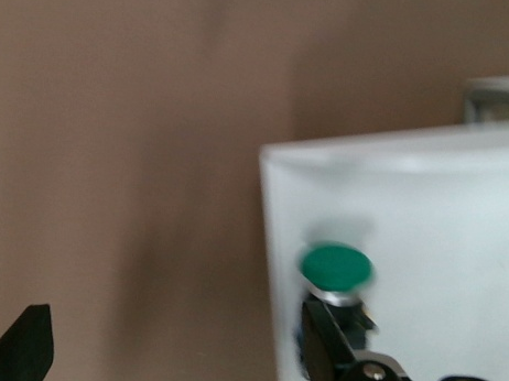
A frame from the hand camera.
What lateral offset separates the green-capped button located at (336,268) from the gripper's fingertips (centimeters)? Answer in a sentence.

Compared with the fingertips, the green-capped button located at (336,268) sits off to the side by 8.3 centimeters to the right.

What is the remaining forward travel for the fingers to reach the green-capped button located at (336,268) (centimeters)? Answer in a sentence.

The approach-axis offset between the TCP and the green-capped button located at (336,268) is 6.7 centimeters.

